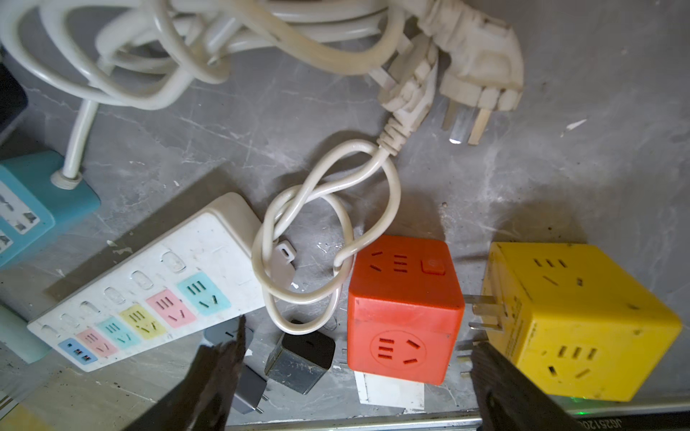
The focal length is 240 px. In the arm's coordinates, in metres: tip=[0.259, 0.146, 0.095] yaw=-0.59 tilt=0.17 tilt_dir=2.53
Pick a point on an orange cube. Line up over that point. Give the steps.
Orange cube: at (403, 309)
Spot straight below the gripper: (364, 284)
Error right in the picture ~ 0.021 m
Error up in the picture ~ -0.006 m
Picture right, in the arm's axes = (cos(yaw), sin(yaw)) = (cos(-0.59), sin(-0.59)) = (0.831, -0.556)
Picture up, in the arm's axes = (-sin(yaw), cos(yaw)) = (0.556, 0.831)
Move = error right * picture right + error up * picture up = 0.021 * (0.831, -0.556) + (-0.006) * (0.556, 0.831) = (0.014, -0.017) m
Goal = tip + move = (0.259, 0.146) + (0.014, -0.017) = (0.273, 0.129) m
Distance to move = sqrt(0.014**2 + (-0.017)**2) = 0.022 m
Lined up to begin with (within 0.02 m)? 0.022 >= 0.02, so no
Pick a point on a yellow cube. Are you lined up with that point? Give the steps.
Yellow cube: at (583, 320)
Spot straight below the gripper: (364, 284)
Error right in the picture ~ 0.100 m
Error up in the picture ~ 0.000 m
Picture right, in the arm's axes = (cos(yaw), sin(yaw)) = (cos(-0.59), sin(-0.59)) = (0.831, -0.556)
Picture up, in the arm's axes = (-sin(yaw), cos(yaw)) = (0.556, 0.831)
Move = error right * picture right + error up * picture up = 0.100 * (0.831, -0.556) + 0.000 * (0.556, 0.831) = (0.083, -0.056) m
Goal = tip + move = (0.259, 0.146) + (0.083, -0.056) = (0.342, 0.090) m
Distance to move = sqrt(0.083**2 + (-0.056)**2) = 0.100 m
Lined up (within 0.02 m)? 0.100 >= 0.02, so no
